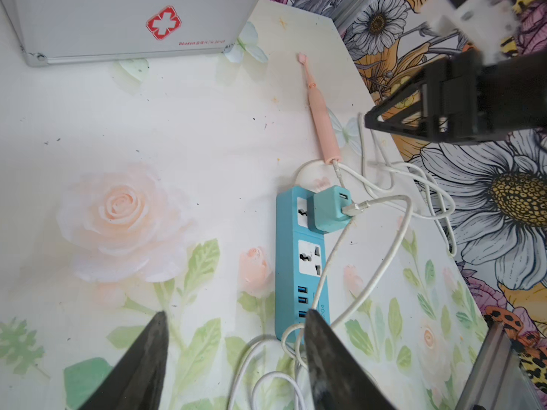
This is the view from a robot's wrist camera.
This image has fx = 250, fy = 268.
Question: How far forward along the gripper's axis does the blue power strip at (x=300, y=262) sit relative to the gripper's fingertips? Report lengths in millimeters. Write numbers in words.
Answer: one hundred forty-eight millimetres

Question: Is the teal adapter at (x=330, y=207) within a radius of 100 millimetres around the gripper fingertips? Return a boolean.
Answer: false

Question: Give me the side offset to the silver first-aid case at (x=121, y=14), measured from the fingertips. Report lengths in millimeters. Write numbers in words.
Answer: one hundred eleven millimetres to the left

Question: I'm aiming for the blue power strip at (x=300, y=262): left or right from here?
Answer: right

Question: find the forward offset of the silver first-aid case at (x=121, y=14) from the fingertips along the approach axis
Report lengths in millimeters. Write numbers in words.
Answer: two hundred seventeen millimetres

